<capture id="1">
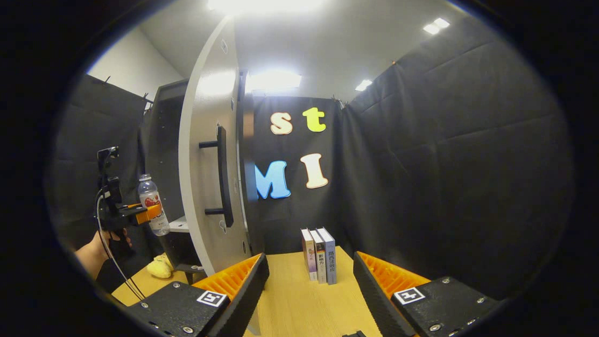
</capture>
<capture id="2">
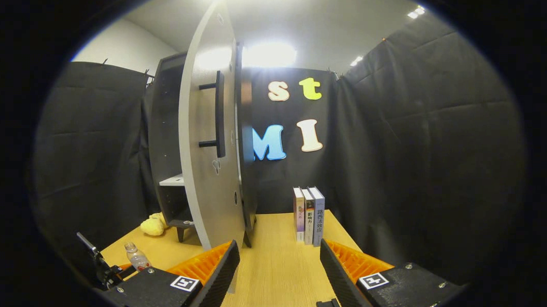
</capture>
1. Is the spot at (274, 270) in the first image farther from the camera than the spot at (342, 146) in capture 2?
no
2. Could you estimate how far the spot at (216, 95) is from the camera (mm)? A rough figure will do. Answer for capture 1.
266 millimetres
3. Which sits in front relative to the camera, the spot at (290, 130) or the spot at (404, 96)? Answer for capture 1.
the spot at (404, 96)
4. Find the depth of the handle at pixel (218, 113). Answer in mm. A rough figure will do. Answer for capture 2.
213 millimetres
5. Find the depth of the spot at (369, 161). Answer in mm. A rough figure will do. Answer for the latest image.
861 millimetres
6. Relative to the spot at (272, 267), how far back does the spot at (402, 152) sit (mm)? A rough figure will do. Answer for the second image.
161 millimetres
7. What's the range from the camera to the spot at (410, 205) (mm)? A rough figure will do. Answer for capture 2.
526 millimetres
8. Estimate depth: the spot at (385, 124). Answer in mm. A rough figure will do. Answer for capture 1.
859 millimetres
